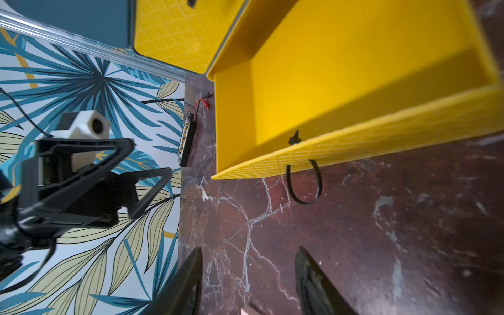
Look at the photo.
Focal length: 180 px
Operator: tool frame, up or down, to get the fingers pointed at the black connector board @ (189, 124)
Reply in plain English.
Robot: Move down.
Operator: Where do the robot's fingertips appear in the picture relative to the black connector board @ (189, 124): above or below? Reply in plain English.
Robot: In the picture, the robot's fingertips are below the black connector board @ (189, 124).
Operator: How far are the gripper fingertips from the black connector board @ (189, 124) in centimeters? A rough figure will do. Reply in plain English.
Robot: approx 45 cm
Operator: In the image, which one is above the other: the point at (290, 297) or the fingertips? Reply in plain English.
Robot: The fingertips appear above the point at (290, 297) in the image.
